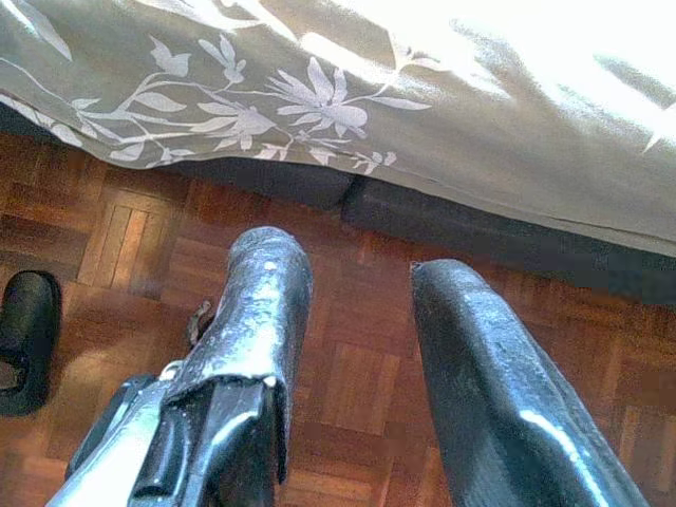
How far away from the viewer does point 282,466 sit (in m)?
0.07

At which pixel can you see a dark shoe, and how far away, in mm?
[26,338], 632 mm

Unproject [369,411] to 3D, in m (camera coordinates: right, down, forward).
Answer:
(0.063, 0.289, 0.745)

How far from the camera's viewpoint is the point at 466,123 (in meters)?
0.33

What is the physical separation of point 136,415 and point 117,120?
0.37 m

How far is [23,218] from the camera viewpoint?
2.134 feet

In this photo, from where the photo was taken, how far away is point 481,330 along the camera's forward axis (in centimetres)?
6.6

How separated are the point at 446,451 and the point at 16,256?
76.3 cm

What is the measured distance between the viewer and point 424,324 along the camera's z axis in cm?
9.5

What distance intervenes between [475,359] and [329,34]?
10.60 inches

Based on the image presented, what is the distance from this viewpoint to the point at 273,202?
2.299ft

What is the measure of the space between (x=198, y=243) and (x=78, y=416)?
323mm

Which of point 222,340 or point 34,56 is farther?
point 34,56

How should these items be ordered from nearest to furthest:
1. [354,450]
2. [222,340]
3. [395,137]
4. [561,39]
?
1. [222,340]
2. [561,39]
3. [395,137]
4. [354,450]

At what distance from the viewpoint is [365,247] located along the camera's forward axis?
72.9 centimetres

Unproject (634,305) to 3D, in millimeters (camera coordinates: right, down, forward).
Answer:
(602, 114, 831)

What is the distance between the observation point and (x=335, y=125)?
1.168ft

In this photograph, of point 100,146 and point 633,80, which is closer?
point 633,80
